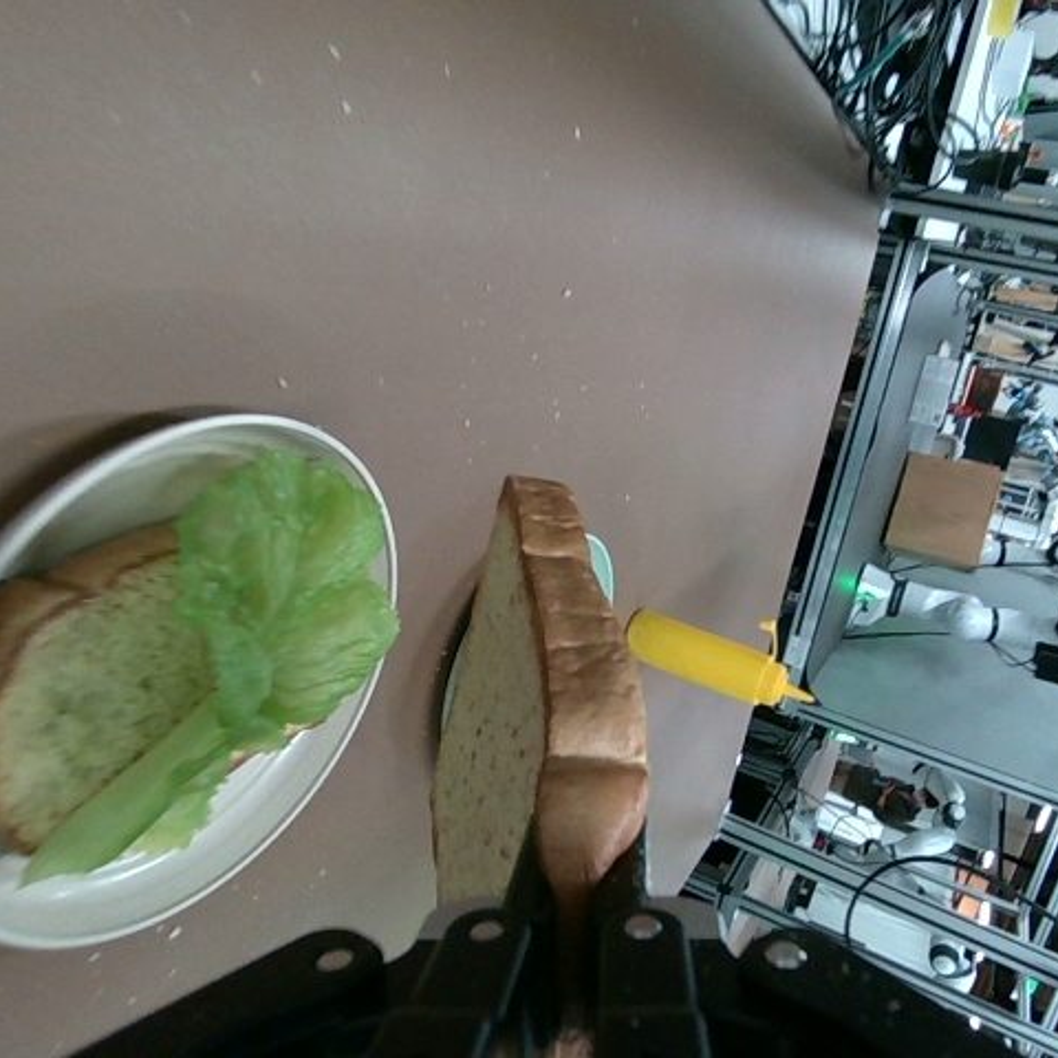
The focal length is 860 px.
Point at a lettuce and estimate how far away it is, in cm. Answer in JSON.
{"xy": [281, 538], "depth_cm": 33.2}
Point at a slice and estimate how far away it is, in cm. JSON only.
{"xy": [80, 666], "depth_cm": 26.9}
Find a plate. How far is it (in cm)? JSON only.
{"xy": [142, 483], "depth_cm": 28.1}
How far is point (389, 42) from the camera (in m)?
0.336
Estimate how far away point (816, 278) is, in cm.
111.1
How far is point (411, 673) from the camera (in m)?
0.491
